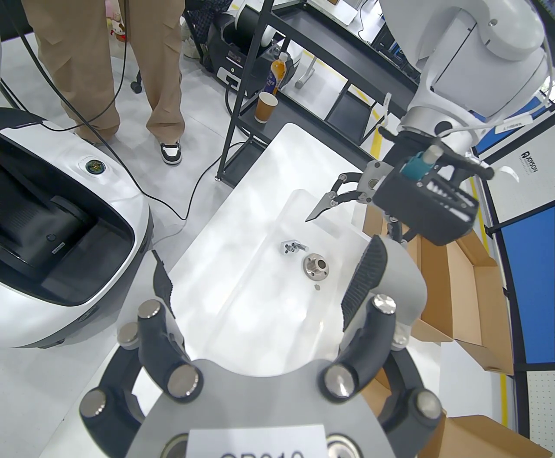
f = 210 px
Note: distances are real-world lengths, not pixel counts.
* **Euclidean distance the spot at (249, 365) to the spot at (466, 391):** 153.1 cm
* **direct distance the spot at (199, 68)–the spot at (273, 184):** 143.1 cm
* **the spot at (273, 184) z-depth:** 44.8 cm
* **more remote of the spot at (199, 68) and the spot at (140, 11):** The spot at (199, 68)
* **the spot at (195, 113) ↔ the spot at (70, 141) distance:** 78.7 cm
